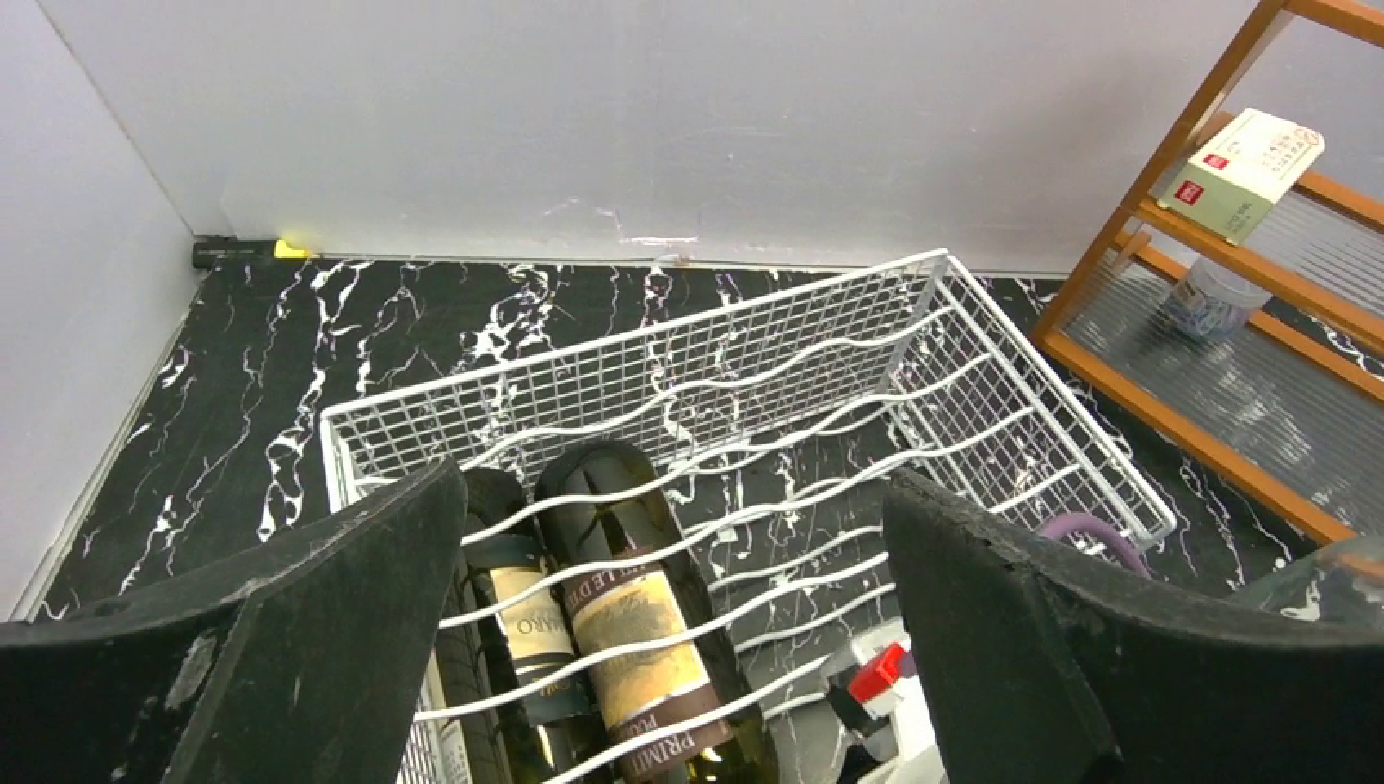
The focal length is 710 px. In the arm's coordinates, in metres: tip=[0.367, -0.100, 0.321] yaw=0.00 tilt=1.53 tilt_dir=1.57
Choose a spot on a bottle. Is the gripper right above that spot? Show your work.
Bottle: pixel (632, 605)
Spot straight below the gripper: (637, 726)
Offset right in the image ≈ -0.005 m
Offset up in the image ≈ 0.057 m
Image right, in the arm's axes = (cos(yaw), sin(yaw)) = (cos(0.00), sin(0.00)) = (1.000, 0.000)
Image up, in the arm's axes = (-sin(yaw), cos(yaw)) = (0.000, 1.000)
Move = offset right × image right + offset up × image up = -0.005 × (1.000, 0.000) + 0.057 × (0.000, 1.000) = (-0.005, 0.057) m
Goal = tip + move = (0.367, -0.100) + (-0.005, 0.057) = (0.362, -0.043) m
Length of the move = √((-0.005)² + 0.057²) = 0.057 m
Lined up (within 0.02 m)? 0.057 ≥ 0.02, so no
